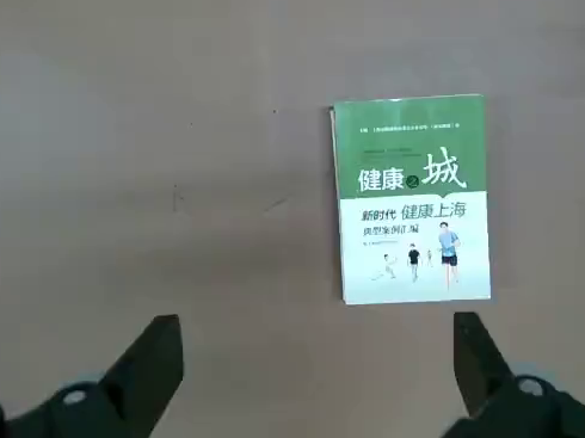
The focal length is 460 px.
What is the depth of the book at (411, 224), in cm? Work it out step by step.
True span ~ 23.9 cm
Edge pixels: (407, 99), (415, 301)
Span in the image = sqrt((415 - 407)**2 + (301 - 99)**2) = 202 px
Distance from the camera = focal length * true span / span in the image = 460 * 23.9 / 202 = 54.4 cm
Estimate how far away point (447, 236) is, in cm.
54.4
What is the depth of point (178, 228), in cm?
57.9
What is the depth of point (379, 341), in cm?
59.1
